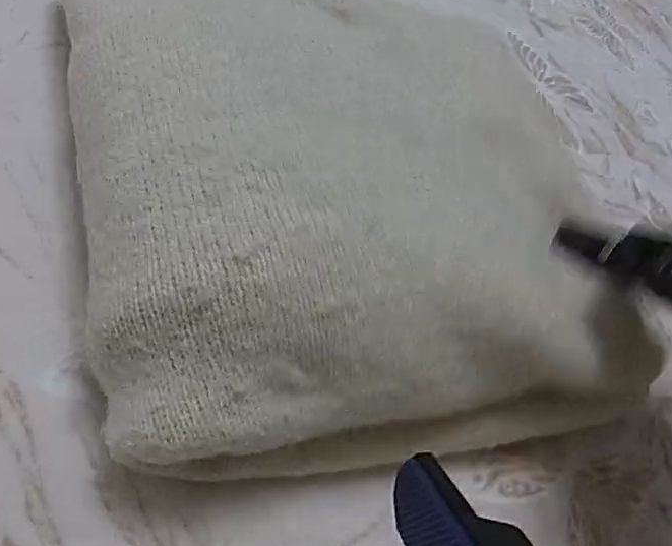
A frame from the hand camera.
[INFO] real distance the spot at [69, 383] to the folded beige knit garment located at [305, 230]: 10.2 centimeters.
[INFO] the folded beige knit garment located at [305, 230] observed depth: 19.8 centimeters.
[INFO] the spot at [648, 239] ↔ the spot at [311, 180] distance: 13.0 centimeters.
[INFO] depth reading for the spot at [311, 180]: 21.4 centimeters.
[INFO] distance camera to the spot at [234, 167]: 20.3 centimeters.
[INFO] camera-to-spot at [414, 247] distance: 21.6 centimeters.
